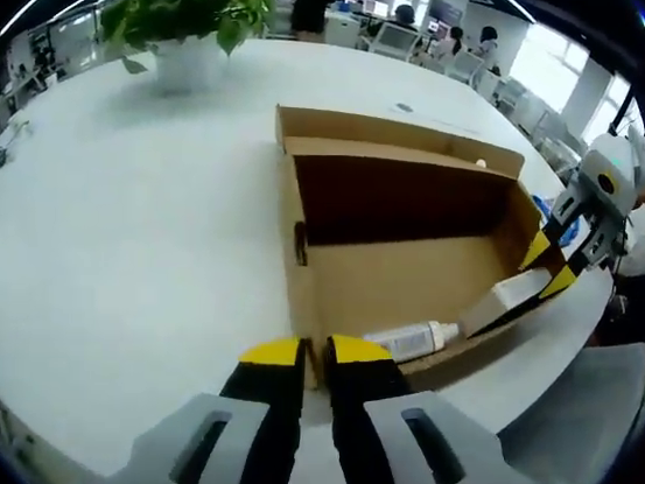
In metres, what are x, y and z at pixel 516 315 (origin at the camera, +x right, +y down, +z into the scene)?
(0.188, 0.075, 0.178)

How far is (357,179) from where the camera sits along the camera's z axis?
7.95 inches

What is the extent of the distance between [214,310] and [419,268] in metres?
0.20

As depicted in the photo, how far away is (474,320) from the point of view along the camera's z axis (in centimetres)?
19.1

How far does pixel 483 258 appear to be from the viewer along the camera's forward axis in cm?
27.1

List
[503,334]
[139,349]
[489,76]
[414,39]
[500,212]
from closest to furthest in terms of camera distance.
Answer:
1. [139,349]
2. [503,334]
3. [500,212]
4. [414,39]
5. [489,76]

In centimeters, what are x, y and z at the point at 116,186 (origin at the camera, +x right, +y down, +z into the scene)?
(-26.7, -6.8, 22.9)

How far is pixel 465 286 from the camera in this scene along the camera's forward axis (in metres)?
0.24

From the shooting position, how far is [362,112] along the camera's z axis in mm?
422

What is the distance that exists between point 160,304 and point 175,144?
235mm

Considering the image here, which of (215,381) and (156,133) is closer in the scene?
(215,381)

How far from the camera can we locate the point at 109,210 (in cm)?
21.0

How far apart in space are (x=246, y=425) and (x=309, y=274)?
3.08 inches

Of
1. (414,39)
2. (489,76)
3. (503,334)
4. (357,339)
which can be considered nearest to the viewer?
(357,339)

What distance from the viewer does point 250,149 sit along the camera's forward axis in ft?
0.99

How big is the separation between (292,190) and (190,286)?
0.13m

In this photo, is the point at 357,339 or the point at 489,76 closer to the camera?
the point at 357,339

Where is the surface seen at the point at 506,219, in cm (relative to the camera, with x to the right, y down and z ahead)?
(24.8, -2.6, 26.3)

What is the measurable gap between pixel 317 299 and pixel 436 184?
16.0cm

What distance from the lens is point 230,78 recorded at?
43.6 centimetres

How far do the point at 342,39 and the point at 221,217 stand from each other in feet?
9.88

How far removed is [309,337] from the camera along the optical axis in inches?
4.17
